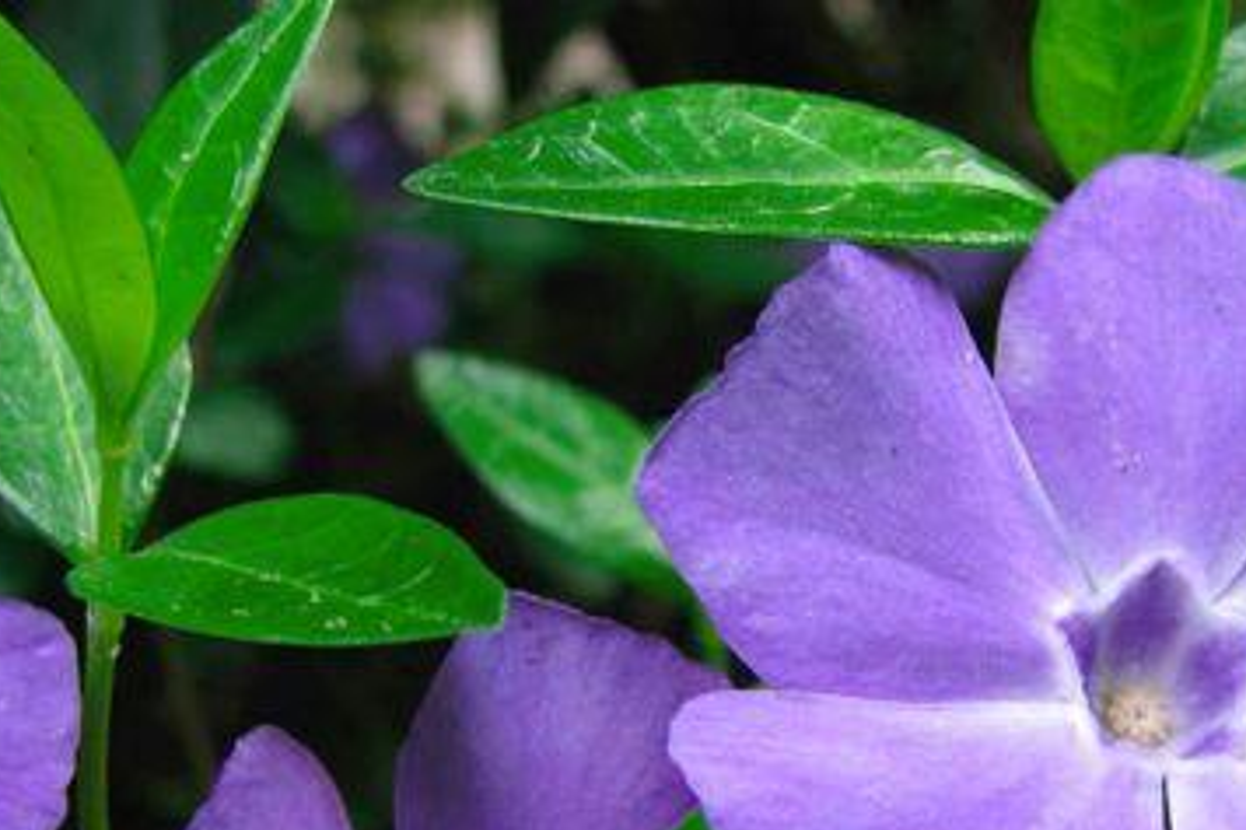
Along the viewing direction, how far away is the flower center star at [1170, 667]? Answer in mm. It's 129 mm away.
